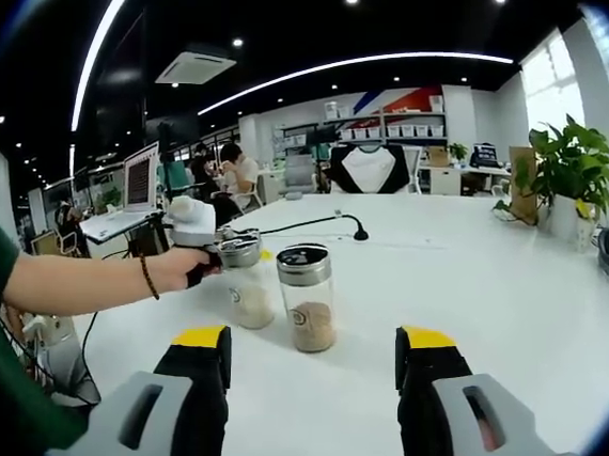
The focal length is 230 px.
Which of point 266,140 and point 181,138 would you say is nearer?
point 181,138

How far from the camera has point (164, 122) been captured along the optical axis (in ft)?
5.118

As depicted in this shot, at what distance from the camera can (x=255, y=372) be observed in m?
0.212

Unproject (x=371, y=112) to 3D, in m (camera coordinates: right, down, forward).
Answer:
(1.553, -2.730, 4.659)

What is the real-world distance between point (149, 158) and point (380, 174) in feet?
3.793

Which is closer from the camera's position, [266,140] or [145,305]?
[145,305]

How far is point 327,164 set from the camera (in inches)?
157.57

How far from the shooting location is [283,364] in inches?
8.73

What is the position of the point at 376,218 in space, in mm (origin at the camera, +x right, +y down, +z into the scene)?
(229, -31, 693)

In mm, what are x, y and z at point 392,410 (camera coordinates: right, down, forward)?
(79, 169, 144)

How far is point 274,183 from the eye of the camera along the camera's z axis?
11.132 ft

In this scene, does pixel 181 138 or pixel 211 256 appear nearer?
pixel 211 256

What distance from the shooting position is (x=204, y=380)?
0.062 meters

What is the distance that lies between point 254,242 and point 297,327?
111 mm

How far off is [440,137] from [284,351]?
4977 mm

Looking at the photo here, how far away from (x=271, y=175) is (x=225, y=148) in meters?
1.525

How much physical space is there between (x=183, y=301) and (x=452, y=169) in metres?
2.786

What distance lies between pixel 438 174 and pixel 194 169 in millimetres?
3818

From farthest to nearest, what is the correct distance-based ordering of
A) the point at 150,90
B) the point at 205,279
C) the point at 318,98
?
the point at 318,98, the point at 150,90, the point at 205,279

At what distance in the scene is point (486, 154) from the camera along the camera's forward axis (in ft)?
7.059

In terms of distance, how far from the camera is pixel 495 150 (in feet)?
6.828

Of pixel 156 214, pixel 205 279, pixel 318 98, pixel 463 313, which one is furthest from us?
pixel 318 98

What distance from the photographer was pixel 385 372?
191mm
